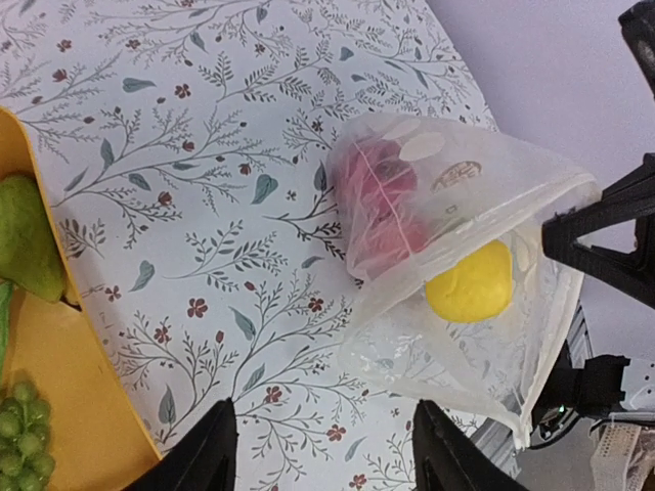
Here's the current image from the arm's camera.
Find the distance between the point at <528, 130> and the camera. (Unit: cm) around 53.3 cm
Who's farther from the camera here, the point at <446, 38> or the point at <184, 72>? the point at <446, 38>
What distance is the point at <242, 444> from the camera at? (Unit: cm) around 24.9 cm
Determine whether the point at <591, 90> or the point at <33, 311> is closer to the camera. the point at <33, 311>
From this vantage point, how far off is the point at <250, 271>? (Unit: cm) around 28.8 cm
